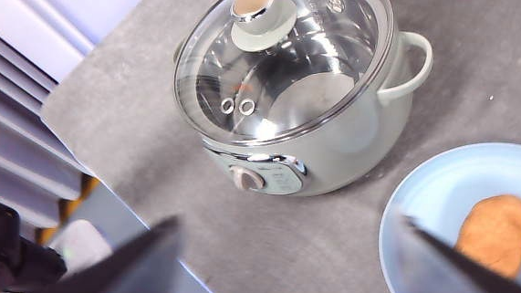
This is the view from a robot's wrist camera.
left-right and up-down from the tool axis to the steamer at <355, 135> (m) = right 0.063 and down 0.061
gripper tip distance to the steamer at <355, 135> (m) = 0.264
